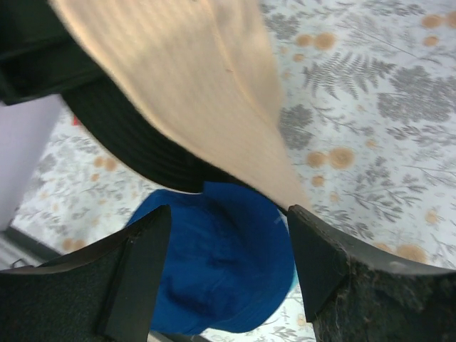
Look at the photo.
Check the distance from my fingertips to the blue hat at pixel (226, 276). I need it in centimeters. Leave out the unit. 16.0
